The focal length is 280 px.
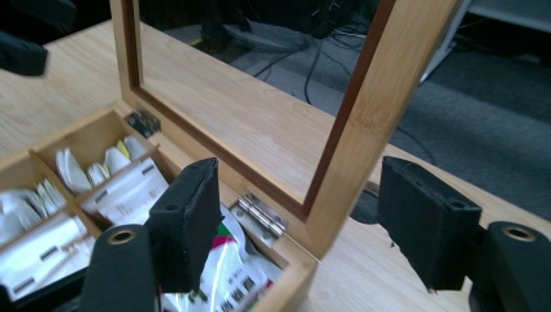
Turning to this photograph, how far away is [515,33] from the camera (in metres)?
1.54

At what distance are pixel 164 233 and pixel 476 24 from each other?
6.801ft

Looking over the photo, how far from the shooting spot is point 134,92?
0.800 ft

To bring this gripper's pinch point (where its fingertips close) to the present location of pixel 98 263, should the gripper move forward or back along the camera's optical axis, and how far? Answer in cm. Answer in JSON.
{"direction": "back", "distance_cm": 5.8}

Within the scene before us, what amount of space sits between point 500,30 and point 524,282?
81.61 inches

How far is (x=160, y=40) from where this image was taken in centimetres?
28.3

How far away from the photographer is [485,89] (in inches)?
56.54

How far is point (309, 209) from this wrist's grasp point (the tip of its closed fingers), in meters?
0.06

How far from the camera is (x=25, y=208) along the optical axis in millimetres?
202

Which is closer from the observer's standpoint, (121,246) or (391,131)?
(121,246)

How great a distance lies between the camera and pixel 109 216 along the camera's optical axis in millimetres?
203

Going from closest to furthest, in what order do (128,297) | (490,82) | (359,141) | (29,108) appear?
1. (128,297)
2. (359,141)
3. (29,108)
4. (490,82)

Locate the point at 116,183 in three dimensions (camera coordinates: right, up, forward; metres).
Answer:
(-0.116, -0.020, 0.205)

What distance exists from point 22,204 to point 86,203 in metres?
0.05

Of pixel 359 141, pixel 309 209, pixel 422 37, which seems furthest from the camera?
pixel 309 209

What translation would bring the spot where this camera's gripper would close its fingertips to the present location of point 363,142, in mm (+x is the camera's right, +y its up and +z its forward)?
(31, 13, 15)

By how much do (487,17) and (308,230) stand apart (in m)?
1.79

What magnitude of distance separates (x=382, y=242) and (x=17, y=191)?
0.30 meters

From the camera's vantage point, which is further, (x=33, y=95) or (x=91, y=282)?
(x=33, y=95)

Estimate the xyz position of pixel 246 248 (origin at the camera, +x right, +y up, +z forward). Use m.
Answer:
(-0.018, -0.060, 0.181)

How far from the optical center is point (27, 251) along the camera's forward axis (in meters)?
0.18

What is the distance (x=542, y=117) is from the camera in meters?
1.29

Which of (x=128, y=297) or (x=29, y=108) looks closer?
(x=128, y=297)

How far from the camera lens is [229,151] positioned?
0.653ft

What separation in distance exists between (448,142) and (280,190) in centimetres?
127.0

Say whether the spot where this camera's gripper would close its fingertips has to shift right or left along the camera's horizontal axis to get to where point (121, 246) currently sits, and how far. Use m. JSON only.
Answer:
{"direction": "left", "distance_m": 0.041}

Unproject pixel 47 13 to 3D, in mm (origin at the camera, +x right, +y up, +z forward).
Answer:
(-189, 118, 233)
